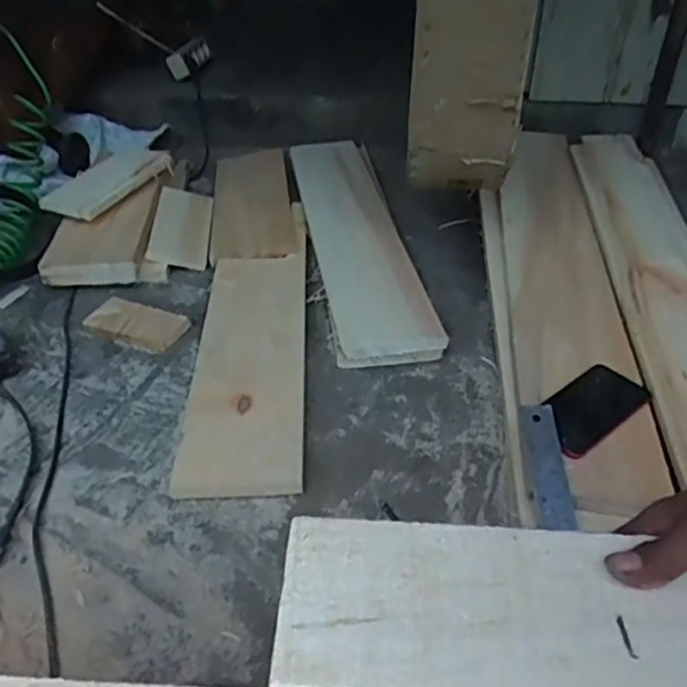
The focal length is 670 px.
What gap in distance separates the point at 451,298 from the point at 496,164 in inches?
8.98

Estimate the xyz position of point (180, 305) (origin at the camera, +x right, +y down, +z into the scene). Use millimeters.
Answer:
(-249, -58, 1022)

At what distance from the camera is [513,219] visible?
99.3 centimetres

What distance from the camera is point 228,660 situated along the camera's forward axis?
2.010 ft

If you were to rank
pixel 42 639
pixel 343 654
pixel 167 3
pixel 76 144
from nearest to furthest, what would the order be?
1. pixel 343 654
2. pixel 42 639
3. pixel 76 144
4. pixel 167 3

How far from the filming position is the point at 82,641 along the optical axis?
62.5 cm

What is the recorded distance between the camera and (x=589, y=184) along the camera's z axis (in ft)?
3.499

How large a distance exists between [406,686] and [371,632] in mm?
32

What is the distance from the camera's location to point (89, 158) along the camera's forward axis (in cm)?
129.6

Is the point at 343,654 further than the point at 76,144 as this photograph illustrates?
No

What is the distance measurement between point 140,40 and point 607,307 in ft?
3.430

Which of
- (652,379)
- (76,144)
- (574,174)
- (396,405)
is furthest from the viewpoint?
(76,144)

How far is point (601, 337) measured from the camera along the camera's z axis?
0.830 meters

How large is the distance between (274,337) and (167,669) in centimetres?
44.3

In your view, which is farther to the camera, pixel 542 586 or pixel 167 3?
pixel 167 3

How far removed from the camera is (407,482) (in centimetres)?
77.3

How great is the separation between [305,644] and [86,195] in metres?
0.941

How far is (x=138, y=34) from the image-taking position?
1.322 m

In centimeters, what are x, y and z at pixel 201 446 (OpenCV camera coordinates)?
(-17.0, 12.3, 79.7)

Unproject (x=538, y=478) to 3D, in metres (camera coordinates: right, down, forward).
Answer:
(0.196, 0.135, 0.668)

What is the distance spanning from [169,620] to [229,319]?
0.439 metres

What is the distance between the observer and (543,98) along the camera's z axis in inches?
54.09

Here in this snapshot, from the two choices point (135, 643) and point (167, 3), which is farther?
point (167, 3)
